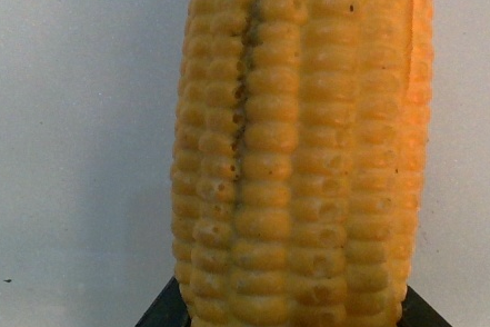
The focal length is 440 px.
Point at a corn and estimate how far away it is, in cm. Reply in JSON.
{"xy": [306, 76], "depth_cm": 6.3}
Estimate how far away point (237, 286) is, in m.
0.065
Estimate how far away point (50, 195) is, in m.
0.118
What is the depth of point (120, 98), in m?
0.116
